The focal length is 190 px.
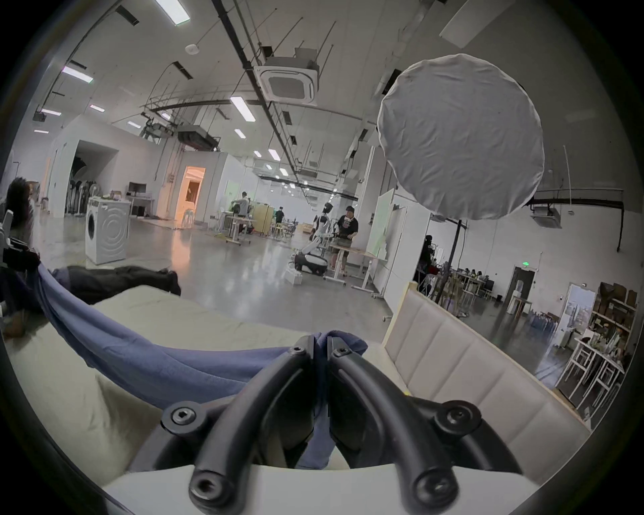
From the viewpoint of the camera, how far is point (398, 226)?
338.9 cm

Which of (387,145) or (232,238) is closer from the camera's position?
(387,145)

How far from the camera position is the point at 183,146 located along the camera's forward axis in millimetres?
5378

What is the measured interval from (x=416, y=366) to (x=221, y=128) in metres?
8.383

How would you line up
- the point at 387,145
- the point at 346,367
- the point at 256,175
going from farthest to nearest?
the point at 256,175, the point at 387,145, the point at 346,367

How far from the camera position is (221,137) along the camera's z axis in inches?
226.69

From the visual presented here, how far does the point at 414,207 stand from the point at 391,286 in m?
1.370

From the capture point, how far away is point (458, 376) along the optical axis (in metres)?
0.411

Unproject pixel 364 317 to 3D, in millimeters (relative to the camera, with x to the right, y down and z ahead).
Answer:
(575, 814, 2471)

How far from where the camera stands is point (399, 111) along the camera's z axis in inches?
26.55

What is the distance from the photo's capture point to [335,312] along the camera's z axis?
2.442m

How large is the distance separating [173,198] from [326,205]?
242.51 inches

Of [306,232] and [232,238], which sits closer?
[232,238]

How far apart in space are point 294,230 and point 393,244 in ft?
13.802

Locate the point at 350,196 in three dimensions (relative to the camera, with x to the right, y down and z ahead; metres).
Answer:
(1.018, -2.198, 6.606)

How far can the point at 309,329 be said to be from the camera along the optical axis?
6.123 feet

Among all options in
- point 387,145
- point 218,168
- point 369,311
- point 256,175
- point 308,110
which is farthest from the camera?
point 256,175

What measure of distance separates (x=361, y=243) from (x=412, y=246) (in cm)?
288.1

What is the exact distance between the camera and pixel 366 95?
12.672 feet

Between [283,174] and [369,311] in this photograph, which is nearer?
[369,311]

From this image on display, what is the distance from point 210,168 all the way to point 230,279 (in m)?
5.626

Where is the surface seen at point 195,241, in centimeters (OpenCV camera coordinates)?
(-315.6, -39.7, 406.4)

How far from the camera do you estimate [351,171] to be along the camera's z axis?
6.708 metres
